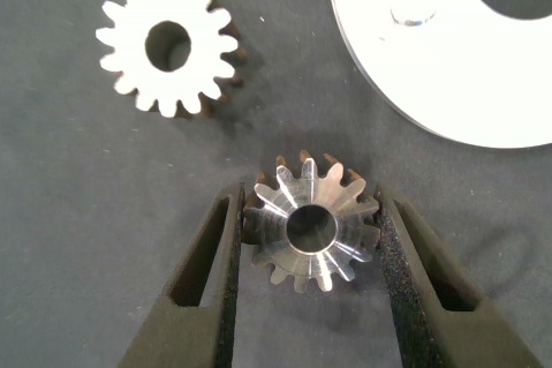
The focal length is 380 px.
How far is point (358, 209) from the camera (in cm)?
11.9
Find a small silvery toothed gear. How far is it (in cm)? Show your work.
Position in the image: (305, 246)
Edge pixels: (311, 157), (311, 278)
Size in pixels = 278 - 157 = 121 px
Actual size: about 3.9 cm
Distance from the camera = focal length * actual size / size in pixels = 380 * 3.9 / 121 = 12.2 cm
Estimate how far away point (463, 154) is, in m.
0.148
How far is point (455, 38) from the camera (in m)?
0.129
